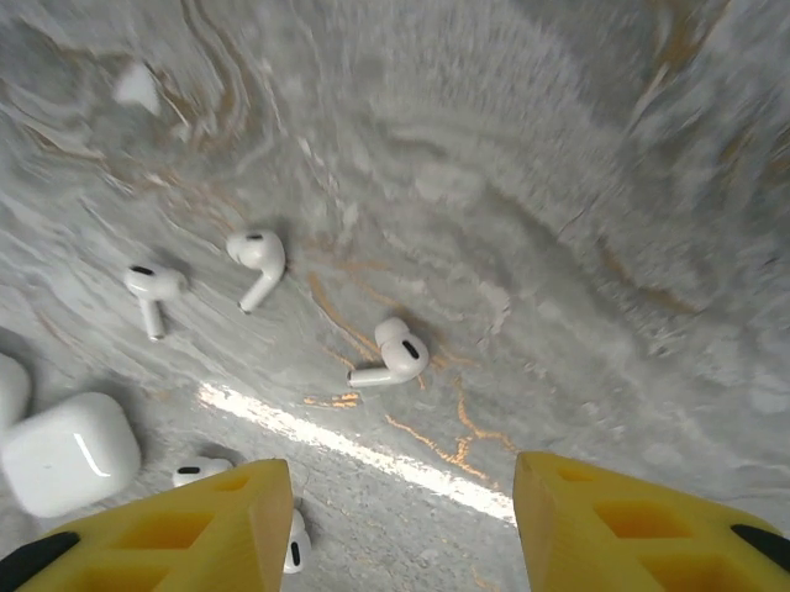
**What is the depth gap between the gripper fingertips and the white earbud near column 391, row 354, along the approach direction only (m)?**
0.073 meters

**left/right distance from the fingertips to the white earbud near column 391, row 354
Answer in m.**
Left 0.003 meters

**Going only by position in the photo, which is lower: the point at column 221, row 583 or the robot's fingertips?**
The point at column 221, row 583

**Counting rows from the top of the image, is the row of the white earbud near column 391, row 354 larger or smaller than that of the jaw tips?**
Smaller

